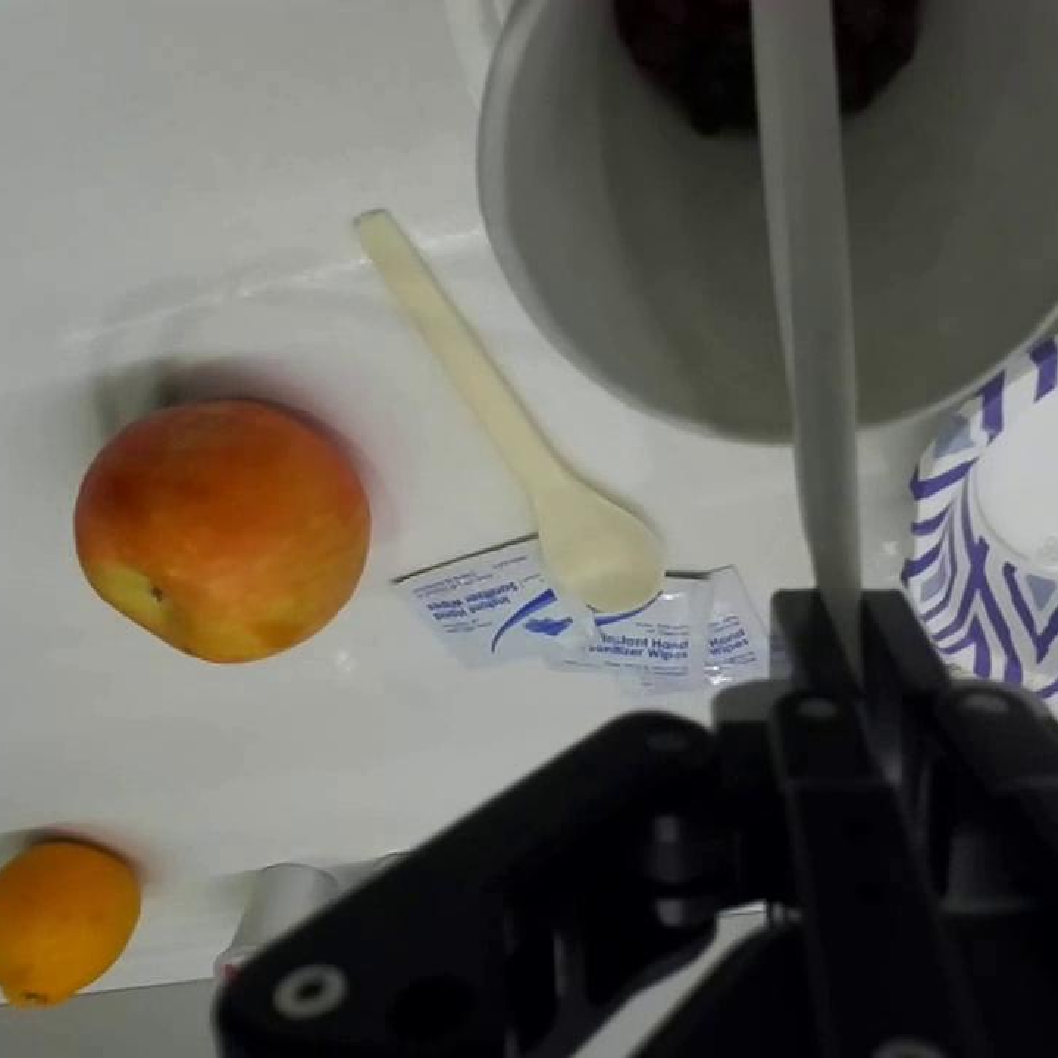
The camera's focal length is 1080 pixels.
Q: Tracing a straight line with your finger from the cup toward the red-orange apple, do you move left or right?
A: left
Q: Held up as a printed transparency and seen from its printed side, which side of the red-orange apple would the cup be on, right or left?
A: right
Q: If a depth cutoff kept only the closer of the red-orange apple and the cup, would the red-orange apple be kept?
A: no
Q: Cutting a taut straight cable from the camera to each object, which object, the cup or the red-orange apple, gets the longer cable?
A: the red-orange apple
